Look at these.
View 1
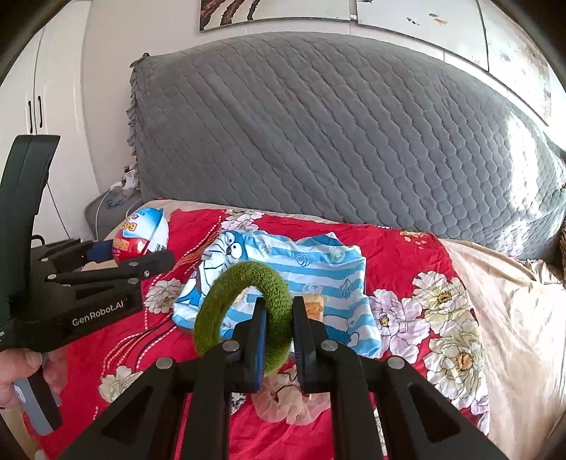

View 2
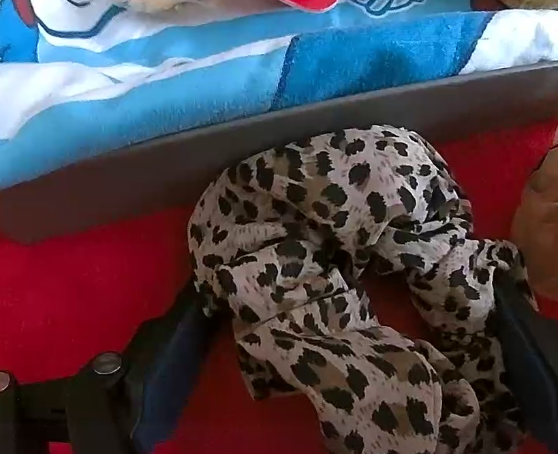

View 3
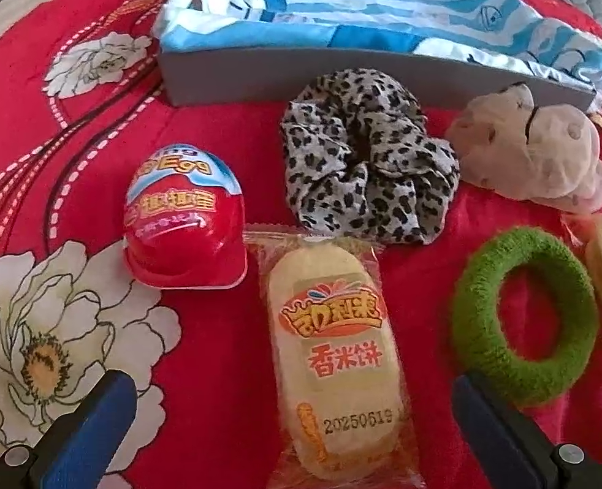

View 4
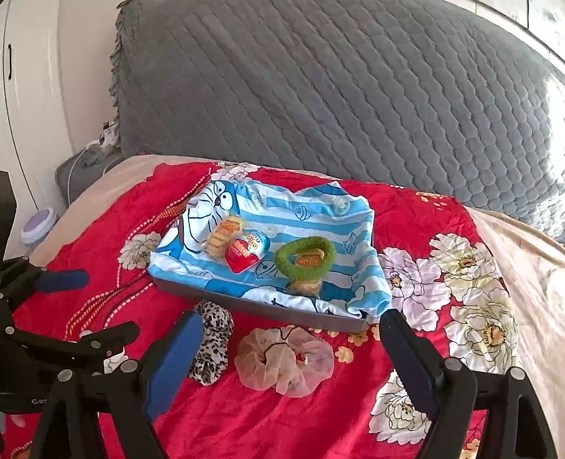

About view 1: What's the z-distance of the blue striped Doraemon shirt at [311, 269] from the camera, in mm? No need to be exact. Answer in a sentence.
The distance between the lens and the blue striped Doraemon shirt at [311, 269] is 445 millimeters.
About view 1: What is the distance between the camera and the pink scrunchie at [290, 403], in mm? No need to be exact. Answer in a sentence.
The camera depth at the pink scrunchie at [290, 403] is 209 millimeters.
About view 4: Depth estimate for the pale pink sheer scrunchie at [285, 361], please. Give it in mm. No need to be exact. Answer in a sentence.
The pale pink sheer scrunchie at [285, 361] has a depth from the camera of 221 millimeters.
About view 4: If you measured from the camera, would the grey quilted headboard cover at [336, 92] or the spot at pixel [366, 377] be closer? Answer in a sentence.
Of the grey quilted headboard cover at [336, 92] and the spot at pixel [366, 377], the camera is closer to the spot at pixel [366, 377].
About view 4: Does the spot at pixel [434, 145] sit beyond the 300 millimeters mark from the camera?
Yes.
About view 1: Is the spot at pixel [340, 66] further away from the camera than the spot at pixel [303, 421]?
Yes.
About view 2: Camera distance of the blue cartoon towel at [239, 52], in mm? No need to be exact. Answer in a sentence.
The z-distance from the camera to the blue cartoon towel at [239, 52] is 89 millimeters.
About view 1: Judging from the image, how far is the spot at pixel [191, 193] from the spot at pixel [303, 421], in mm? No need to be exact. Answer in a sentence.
Taking depth into account, the spot at pixel [191, 193] and the spot at pixel [303, 421] are 731 millimeters apart.
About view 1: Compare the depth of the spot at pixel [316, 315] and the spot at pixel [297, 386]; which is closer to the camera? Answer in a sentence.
Between the spot at pixel [316, 315] and the spot at pixel [297, 386], the lens is nearest to the spot at pixel [297, 386].
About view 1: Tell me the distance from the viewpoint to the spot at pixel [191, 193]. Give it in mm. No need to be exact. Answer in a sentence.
The spot at pixel [191, 193] has a depth from the camera of 706 millimeters.
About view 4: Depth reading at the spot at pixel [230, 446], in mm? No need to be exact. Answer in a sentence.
From the lens, the spot at pixel [230, 446] is about 181 millimeters away.
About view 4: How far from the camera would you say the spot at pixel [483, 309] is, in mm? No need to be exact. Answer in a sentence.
Measured from the camera, the spot at pixel [483, 309] is 279 millimeters away.
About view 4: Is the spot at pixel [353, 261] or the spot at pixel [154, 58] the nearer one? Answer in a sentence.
Comparing the spot at pixel [353, 261] with the spot at pixel [154, 58], the nearer to the camera is the spot at pixel [353, 261].
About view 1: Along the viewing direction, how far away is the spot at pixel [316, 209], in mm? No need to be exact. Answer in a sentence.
The spot at pixel [316, 209] has a depth from the camera of 647 millimeters.
